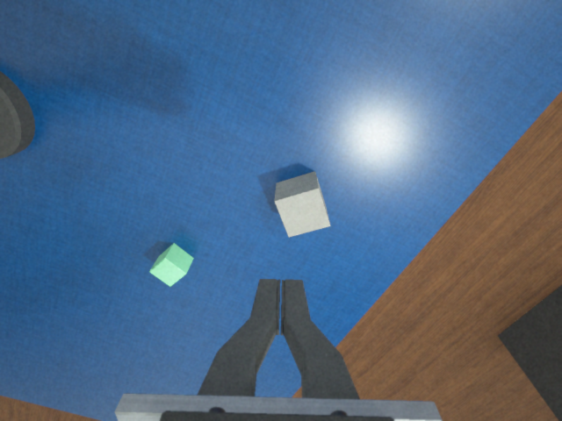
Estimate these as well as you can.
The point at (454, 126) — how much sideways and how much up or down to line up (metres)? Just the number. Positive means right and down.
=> 0.162, -0.043
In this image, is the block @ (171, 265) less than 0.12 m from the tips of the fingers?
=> No.
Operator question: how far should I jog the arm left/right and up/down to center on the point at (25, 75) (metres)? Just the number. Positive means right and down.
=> -0.236, -0.086
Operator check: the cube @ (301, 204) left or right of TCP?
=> right
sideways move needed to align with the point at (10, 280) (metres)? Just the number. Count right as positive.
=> -0.362
